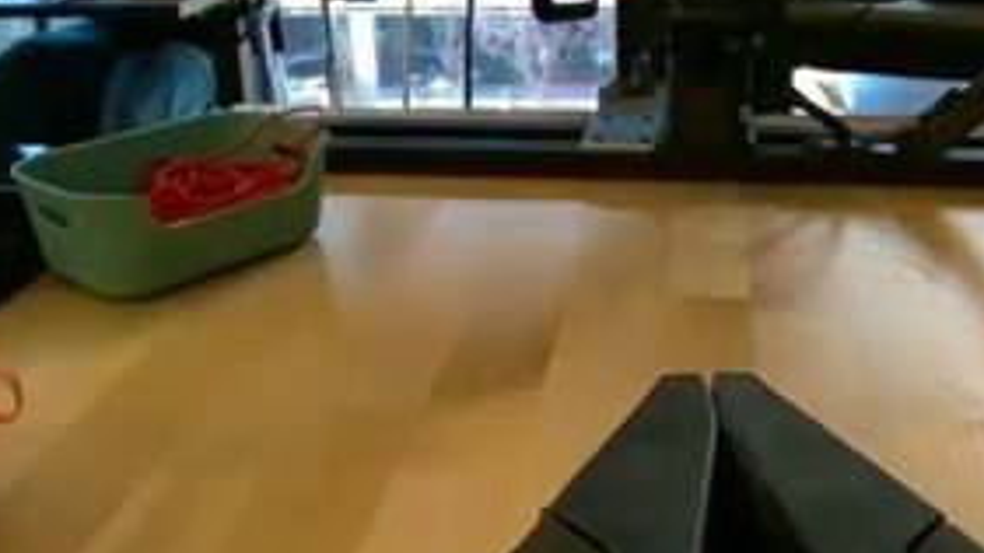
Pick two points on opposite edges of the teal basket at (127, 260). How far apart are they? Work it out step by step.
Real span ≈ 14.5 cm
Opposite edges: (41, 238), (319, 169)
Apparent span = √((319 − 41)² + (238 − 169)²) = 286 px
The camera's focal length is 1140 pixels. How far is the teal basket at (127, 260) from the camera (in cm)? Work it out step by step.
Depth = focal length × real span ÷ apparent span = 1140 × 14.5 ÷ 286 = 57.8 cm
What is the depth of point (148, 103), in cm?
216.3
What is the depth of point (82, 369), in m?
0.50
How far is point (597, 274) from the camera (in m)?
0.59
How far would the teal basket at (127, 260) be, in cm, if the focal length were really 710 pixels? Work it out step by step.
Depth = focal length × real span ÷ apparent span = 710 × 14.5 ÷ 286 = 36.0 cm
